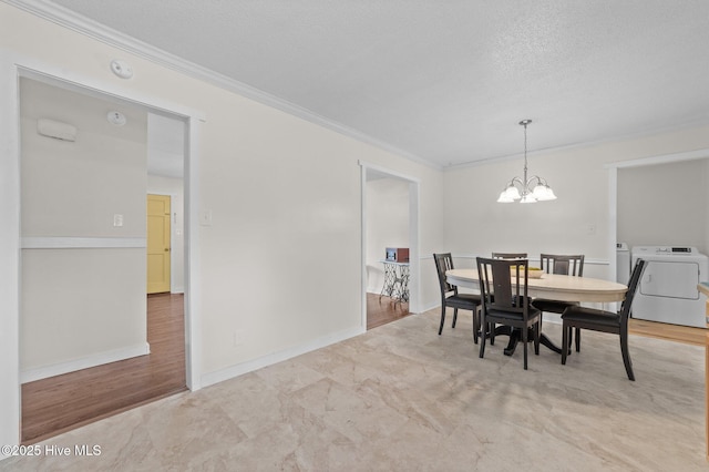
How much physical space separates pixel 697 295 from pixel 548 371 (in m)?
2.88

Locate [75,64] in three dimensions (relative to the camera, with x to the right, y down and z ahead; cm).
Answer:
(-162, -99, 180)

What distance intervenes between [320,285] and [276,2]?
7.77 feet

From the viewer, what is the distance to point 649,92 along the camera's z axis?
2.63 meters

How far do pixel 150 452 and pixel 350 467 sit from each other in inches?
41.7

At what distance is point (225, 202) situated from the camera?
246 centimetres

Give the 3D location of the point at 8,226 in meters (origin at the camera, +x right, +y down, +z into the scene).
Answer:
(-1.78, -0.05, 1.59)

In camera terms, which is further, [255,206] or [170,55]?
[255,206]

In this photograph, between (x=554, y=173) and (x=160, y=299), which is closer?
(x=554, y=173)

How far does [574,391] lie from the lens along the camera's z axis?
2.25 m

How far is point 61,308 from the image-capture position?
8.51ft

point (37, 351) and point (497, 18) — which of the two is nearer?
point (497, 18)

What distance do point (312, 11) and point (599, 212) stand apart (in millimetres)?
4122

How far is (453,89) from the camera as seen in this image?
8.50 ft

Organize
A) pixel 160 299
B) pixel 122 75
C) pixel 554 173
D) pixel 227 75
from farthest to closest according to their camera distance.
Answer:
pixel 160 299, pixel 554 173, pixel 227 75, pixel 122 75

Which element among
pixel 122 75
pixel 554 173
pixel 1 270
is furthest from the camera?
pixel 554 173

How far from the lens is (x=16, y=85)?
5.34 ft

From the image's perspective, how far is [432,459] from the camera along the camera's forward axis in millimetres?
1582

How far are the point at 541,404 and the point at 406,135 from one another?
9.70 ft

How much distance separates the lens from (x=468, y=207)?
16.5 feet

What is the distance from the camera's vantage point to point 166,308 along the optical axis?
488 cm

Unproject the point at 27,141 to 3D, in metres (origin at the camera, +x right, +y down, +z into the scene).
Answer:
(-2.56, -0.74, 2.42)

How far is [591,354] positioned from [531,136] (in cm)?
247
